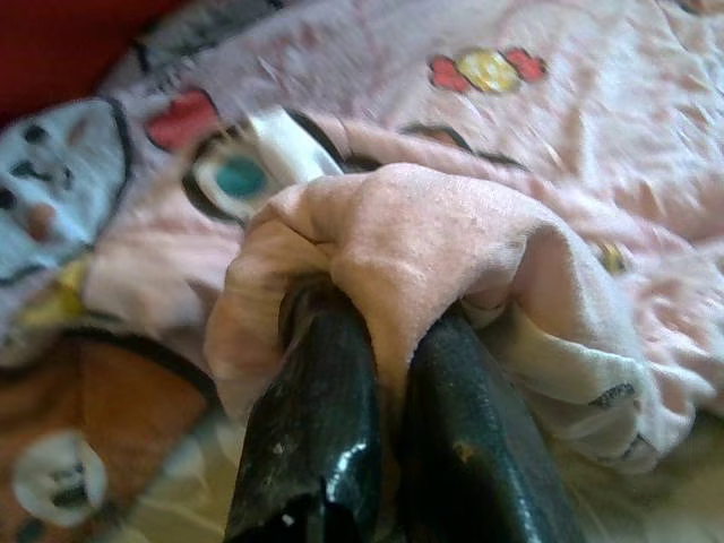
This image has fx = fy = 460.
Query: Which of point column 674, row 203 or point column 549, row 161 is the shorter distance from the camera? Tell me briefly.
Result: Point column 674, row 203 is nearer.
Query: Does the camera see point column 471, row 144 from a shorter distance than point column 678, row 373?
Result: Nope.
Query: Looking at this photo, what's the depth of point column 520, row 33? Tell me briefly.
Result: About 48.0cm from the camera.
Query: What's the camera depth reading for point column 70, row 330? Tell me briefly.
Result: Approximately 23.2cm.
Query: Estimate the camera's range to point column 171, row 463. Tell me briefly.
Result: Depth: 27.9cm.
Query: Give an estimate of the distance between point column 171, row 463 and point column 674, row 203. Tell me briefly.
Result: Around 37.4cm.
